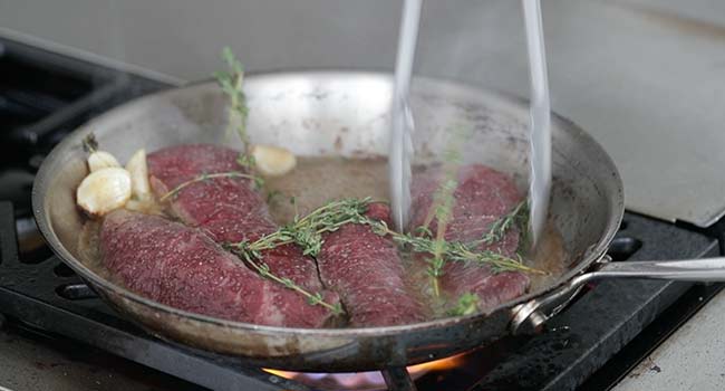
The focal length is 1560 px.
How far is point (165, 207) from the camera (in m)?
0.81
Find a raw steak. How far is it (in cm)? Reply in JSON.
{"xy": [196, 273], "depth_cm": 71.2}
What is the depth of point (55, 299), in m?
0.73
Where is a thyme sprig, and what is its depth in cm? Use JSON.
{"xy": [356, 215], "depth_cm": 75.6}
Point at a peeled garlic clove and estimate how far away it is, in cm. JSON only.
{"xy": [104, 191], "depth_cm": 79.1}
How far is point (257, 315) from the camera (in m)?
0.69
